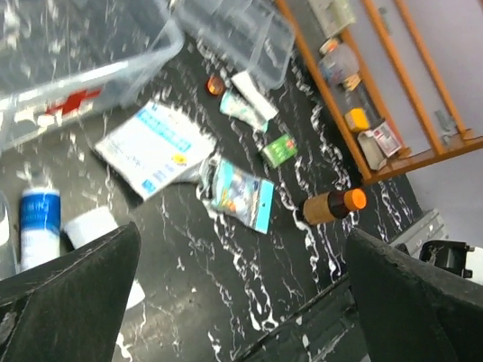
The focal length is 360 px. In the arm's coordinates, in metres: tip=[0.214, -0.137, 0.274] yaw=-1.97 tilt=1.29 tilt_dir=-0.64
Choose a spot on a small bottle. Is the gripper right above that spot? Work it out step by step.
Small bottle: at (325, 207)
Spot straight below the gripper: (76, 274)
Offset right in the image ≈ 0.311 m
Offset up in the image ≈ 0.111 m
Image right, in the arm's axes = (cos(yaw), sin(yaw)) = (cos(-1.97), sin(-1.97)) = (-0.389, -0.921)
Image up, in the arm's axes = (-sin(yaw), cos(yaw)) = (0.921, -0.389)
Move = offset right · image right + offset up · image up = 0.311 · (-0.389, -0.921) + 0.111 · (0.921, -0.389) = (-0.019, -0.330) m
Target = tip + move = (0.214, -0.137) + (-0.019, -0.330) = (0.195, -0.467) m
Length of the move = √((-0.019)² + (-0.330)²) = 0.331 m
Lined up (within 0.02 m)? 0.331 ≥ 0.02, so no
